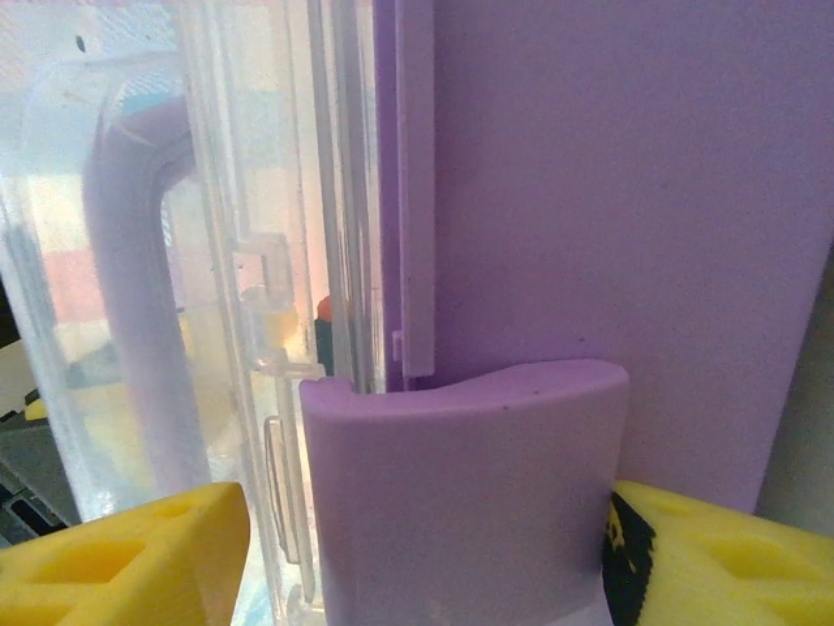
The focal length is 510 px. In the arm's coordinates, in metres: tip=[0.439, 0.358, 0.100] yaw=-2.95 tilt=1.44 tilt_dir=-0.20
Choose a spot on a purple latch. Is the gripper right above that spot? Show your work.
Purple latch: at (456, 496)
Going straight down, the gripper lands at: (806, 479)
Gap right in the image ≈ 0.016 m, ignoring height (the point only appears left of the landing spot because of the viewpoint)
Gap up in the image ≈ 0.008 m, ignoring height (the point only appears below the landing spot because of the viewpoint)
Image right, in the arm's axes = (cos(yaw), sin(yaw)) = (cos(-2.95), sin(-2.95)) = (-0.982, -0.190)
Image up, in the arm's axes = (-sin(yaw), cos(yaw)) = (0.190, -0.982)
Move = gap right × image right + gap up × image up = 0.016 × (-0.982, -0.190) + 0.008 × (0.190, -0.982) = (-0.014, -0.011) m
Goal = tip + move = (0.439, 0.358) + (-0.014, -0.011) = (0.425, 0.347) m
Length of the move = √((-0.014)² + (-0.011)²) = 0.018 m
Lined up (within 0.02 m)? 0.018 < 0.02, so yes
